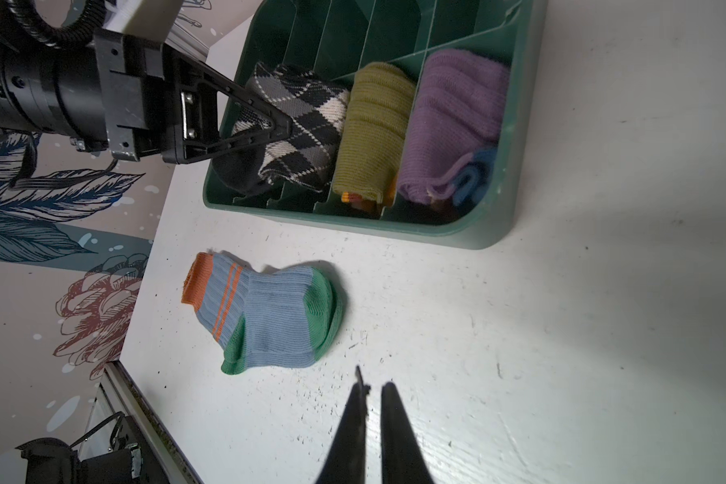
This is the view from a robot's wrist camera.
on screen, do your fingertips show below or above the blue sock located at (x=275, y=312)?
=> Below.
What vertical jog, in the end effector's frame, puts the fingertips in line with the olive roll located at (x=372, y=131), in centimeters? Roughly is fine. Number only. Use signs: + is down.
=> -7
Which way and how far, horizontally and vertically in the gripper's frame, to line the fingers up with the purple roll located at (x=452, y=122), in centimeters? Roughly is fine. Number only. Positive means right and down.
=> 5, -7
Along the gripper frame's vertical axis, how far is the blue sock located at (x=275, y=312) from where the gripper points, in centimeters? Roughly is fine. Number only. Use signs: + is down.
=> 12
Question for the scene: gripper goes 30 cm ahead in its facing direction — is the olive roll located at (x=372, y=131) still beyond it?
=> No.
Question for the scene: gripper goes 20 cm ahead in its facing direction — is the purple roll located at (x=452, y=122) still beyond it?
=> No.
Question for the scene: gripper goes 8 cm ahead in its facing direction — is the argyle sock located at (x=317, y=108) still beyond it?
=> Yes.
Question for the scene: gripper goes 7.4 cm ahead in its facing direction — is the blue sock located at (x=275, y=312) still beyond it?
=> Yes.
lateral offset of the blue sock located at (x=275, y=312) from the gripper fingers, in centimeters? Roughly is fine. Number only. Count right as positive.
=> -10
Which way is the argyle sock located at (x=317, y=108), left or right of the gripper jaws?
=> left
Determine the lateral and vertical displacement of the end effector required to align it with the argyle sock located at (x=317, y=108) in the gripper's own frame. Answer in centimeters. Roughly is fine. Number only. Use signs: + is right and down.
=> -4, -8
